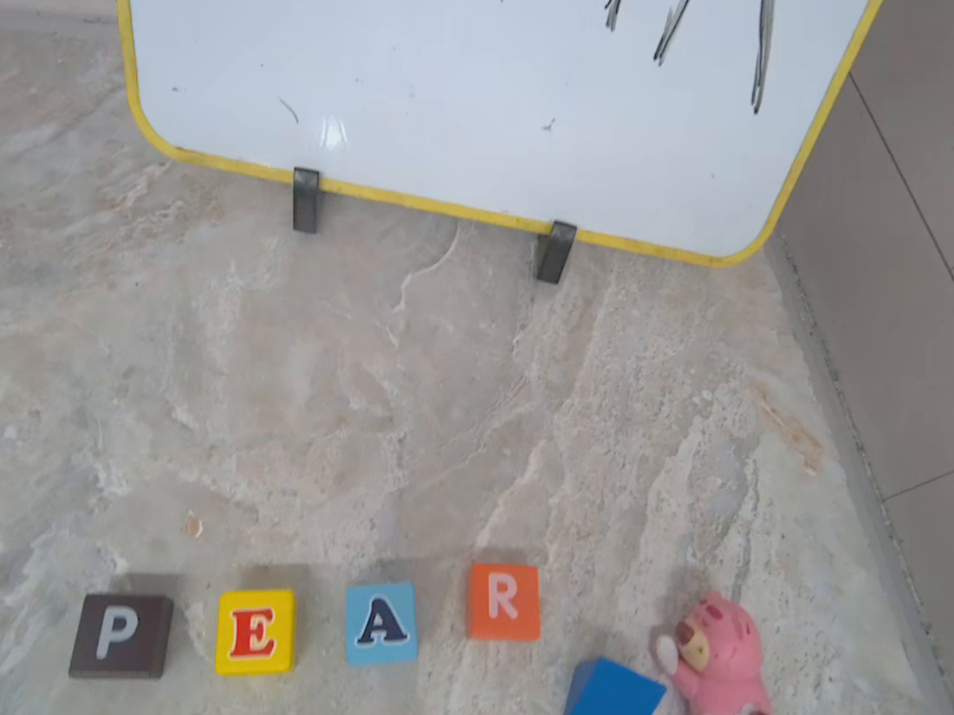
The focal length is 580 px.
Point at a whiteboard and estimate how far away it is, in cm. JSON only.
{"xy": [405, 80], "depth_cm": 29.4}
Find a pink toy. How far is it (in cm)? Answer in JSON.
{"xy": [710, 665], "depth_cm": 24.7}
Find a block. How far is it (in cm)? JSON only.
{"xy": [121, 640], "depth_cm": 23.1}
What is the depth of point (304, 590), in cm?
26.3
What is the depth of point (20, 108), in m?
0.344
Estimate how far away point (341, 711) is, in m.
0.246
